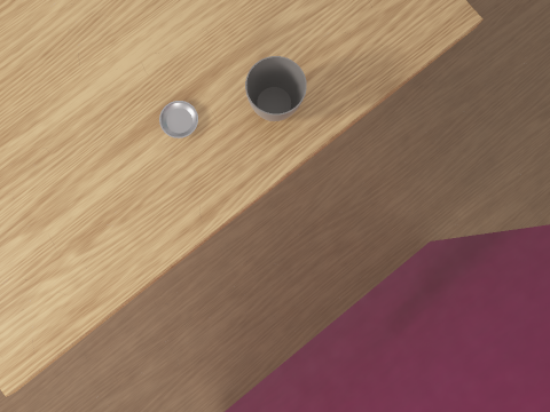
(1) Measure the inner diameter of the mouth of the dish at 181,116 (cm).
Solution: 5 cm
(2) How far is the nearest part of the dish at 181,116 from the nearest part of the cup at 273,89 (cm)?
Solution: 8 cm
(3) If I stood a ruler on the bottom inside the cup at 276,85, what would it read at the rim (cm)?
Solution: 7 cm
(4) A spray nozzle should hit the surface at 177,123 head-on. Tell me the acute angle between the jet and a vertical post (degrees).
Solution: 0°
